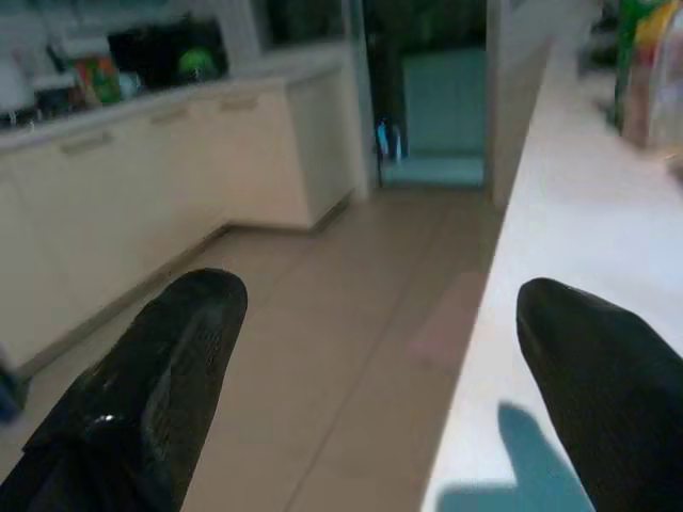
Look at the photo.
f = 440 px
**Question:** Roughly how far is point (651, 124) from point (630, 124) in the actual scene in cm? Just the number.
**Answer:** 3.0

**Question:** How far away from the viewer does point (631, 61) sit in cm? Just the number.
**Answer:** 42.9

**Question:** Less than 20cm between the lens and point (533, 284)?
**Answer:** Yes.

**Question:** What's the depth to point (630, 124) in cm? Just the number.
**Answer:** 44.1

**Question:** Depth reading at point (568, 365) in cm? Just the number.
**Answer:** 7.9

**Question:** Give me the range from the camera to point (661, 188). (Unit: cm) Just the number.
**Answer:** 36.2

